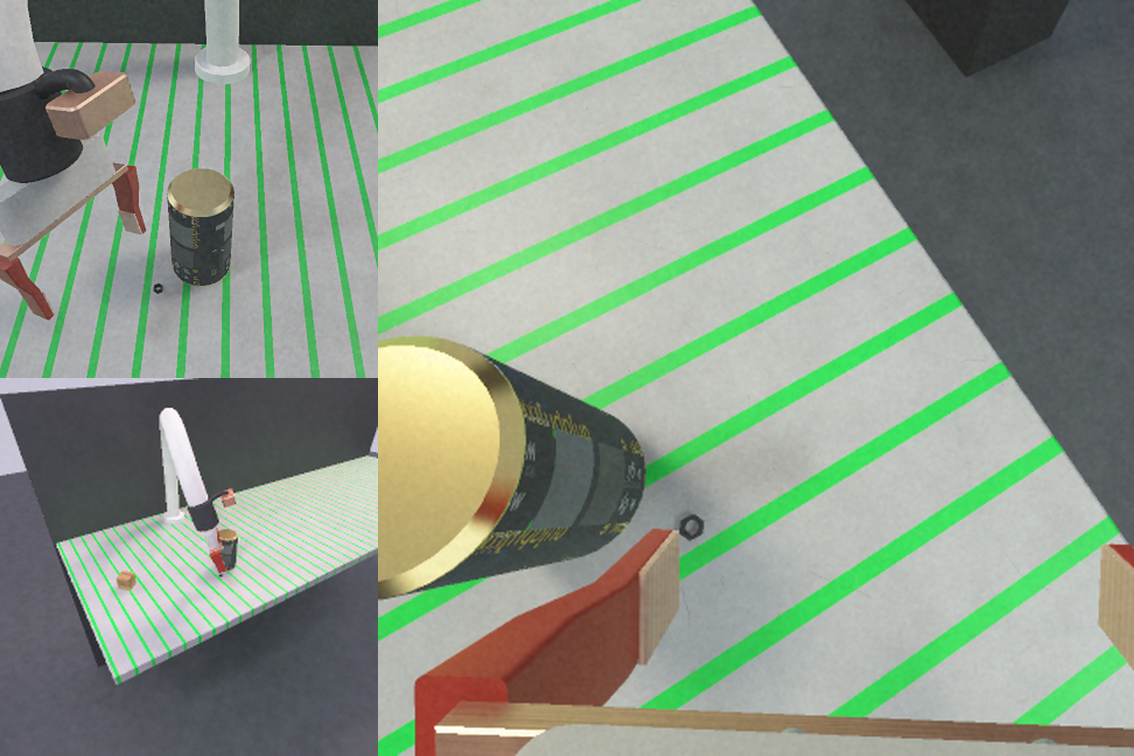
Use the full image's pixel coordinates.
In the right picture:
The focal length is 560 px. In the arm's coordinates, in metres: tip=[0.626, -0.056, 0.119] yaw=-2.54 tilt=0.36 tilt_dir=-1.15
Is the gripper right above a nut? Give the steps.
Nut: at (684, 522)
Where the gripper would land: (853, 547)
Gap right in the image ≈ -0.075 m
Gap up in the image ≈ 0.009 m
Image right, in the arm's axes = (cos(yaw), sin(yaw)) = (cos(-2.54), sin(-2.54)) = (-0.824, -0.566)
Image up, in the arm's axes = (-sin(yaw), cos(yaw)) = (0.566, -0.824)
Move = gap right × image right + gap up × image up = -0.075 × (-0.824, -0.566) + 0.009 × (0.566, -0.824) = (0.067, 0.035) m
Target = tip + move = (0.626, -0.056) + (0.067, 0.035) = (0.693, -0.021) m
Distance to move = √(0.067² + 0.035²) = 0.076 m
Lined up (within 0.02 m)? 0.076 ≥ 0.02, so no
